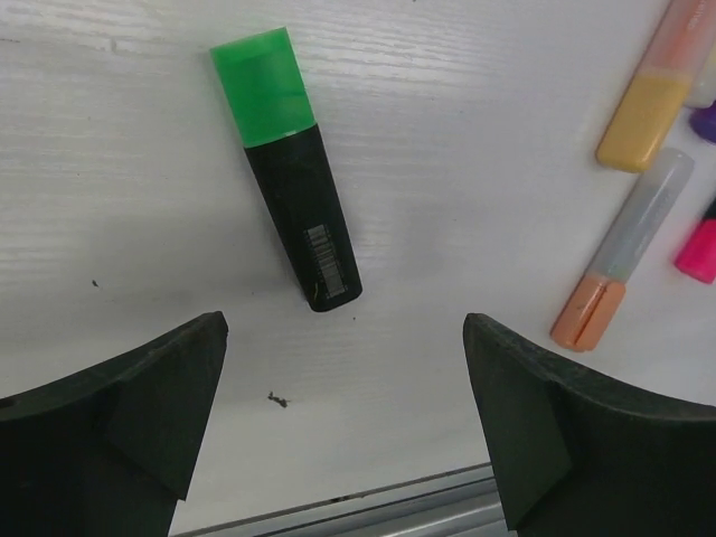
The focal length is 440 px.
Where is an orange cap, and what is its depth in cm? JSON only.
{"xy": [595, 301], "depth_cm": 23.4}
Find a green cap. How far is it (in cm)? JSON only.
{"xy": [257, 67], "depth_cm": 13.9}
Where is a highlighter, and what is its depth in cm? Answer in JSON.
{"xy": [580, 327], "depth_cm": 23.8}
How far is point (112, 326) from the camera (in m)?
0.166
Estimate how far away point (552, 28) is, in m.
0.183
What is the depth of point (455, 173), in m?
0.192
